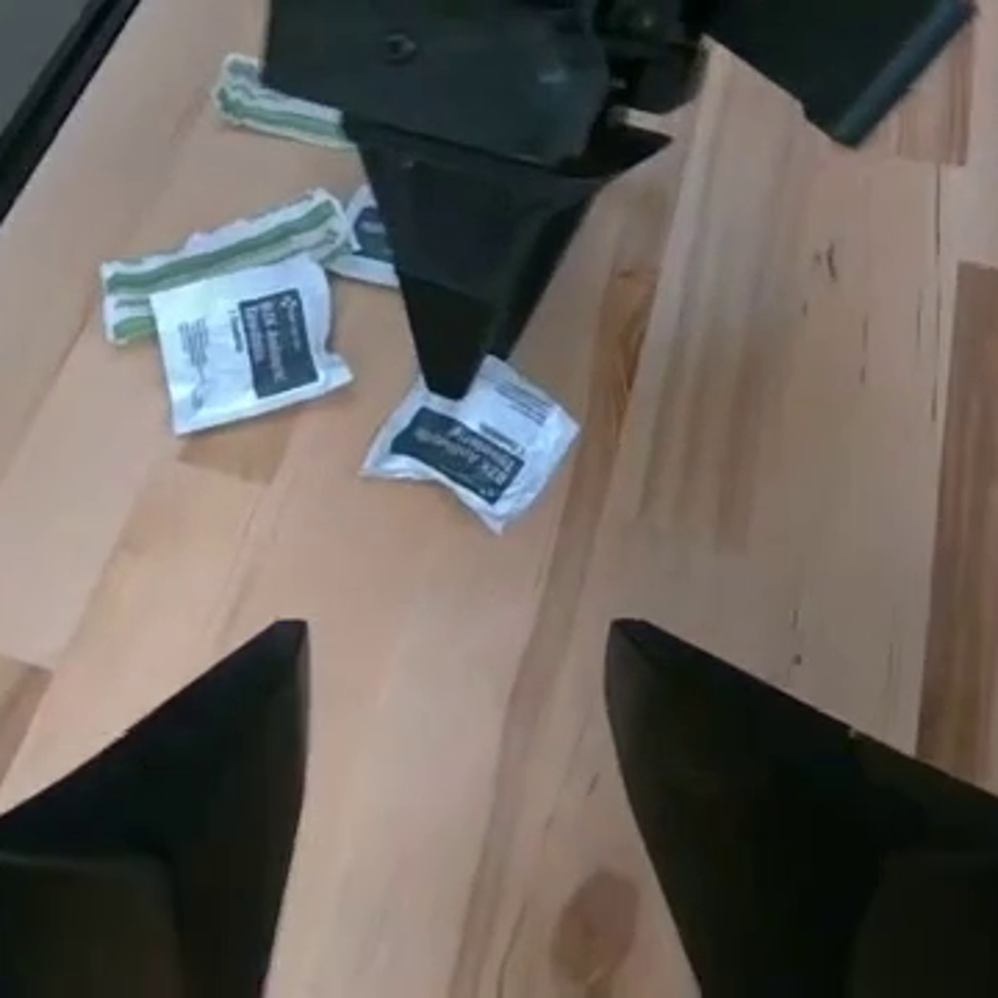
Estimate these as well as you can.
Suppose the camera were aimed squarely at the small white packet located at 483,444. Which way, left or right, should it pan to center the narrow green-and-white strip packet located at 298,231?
Left.

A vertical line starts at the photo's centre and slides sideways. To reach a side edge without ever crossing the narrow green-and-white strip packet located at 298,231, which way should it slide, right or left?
Right.

